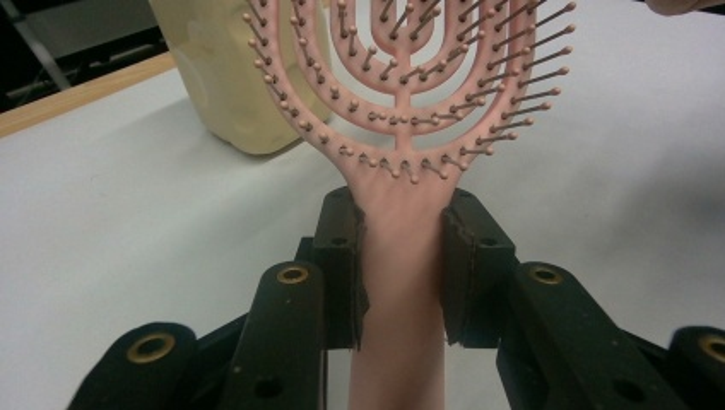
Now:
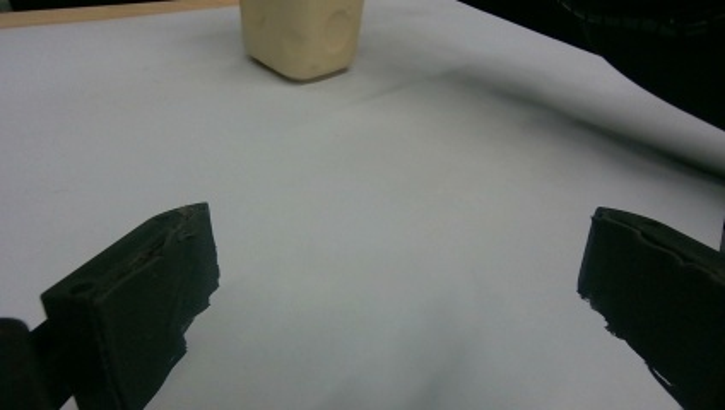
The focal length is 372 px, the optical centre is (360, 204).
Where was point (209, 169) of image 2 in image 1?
hidden
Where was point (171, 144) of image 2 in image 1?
[99, 296]
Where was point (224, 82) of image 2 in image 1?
[177, 178]
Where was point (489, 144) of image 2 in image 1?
[513, 208]
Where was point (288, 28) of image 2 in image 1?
[231, 104]
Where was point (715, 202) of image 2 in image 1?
out of view
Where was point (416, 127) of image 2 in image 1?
hidden
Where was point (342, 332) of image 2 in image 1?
out of view
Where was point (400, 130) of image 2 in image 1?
hidden
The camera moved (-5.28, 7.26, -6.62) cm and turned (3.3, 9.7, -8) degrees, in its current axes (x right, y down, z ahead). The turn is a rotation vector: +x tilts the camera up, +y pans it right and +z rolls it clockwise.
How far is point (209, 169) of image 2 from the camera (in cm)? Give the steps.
Match in image 1: hidden, so can't triangulate
Depth by eye: about 21.4 cm
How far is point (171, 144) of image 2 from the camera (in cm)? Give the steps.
Match in image 1: (99, 296)
Lens distortion: small
Corrected for the turn = (99, 296) rotated by (-3.3, -9.7, 8) degrees = (-28, 287)
Parallax in x = -28 - 171 = -199 px
Pixels from centre = -28 - 360 = -388 px
Depth = (focal length * move right - pixels from centre * move ahead) / parallax = (372 * (-5.28) - (-388) * (-6.62)) / (-199) = (-1964.16 - 2568.56) / (-199) = -4532.72 / (-199) = 22.8 cm
